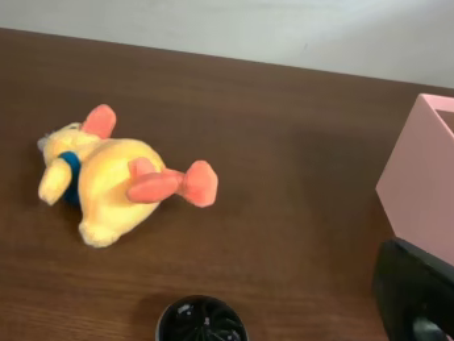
From the wrist camera's view, if the gripper slides right, is it moving toward or away from the yellow plush duck?
[A] away from [B] toward

A

If this image were rotated 180 degrees, which side of the gripper would the yellow plush duck be on, left or right?
[A] left [B] right

B

Suppose you tipped the photo onto its side so its top edge faced right. Which of the yellow plush duck or the black disc would sit nearer the right edge?
[A] the black disc [B] the yellow plush duck

B

After rotating the image 180 degrees, would the yellow plush duck be shown lower than the black disc?
[A] yes [B] no

A

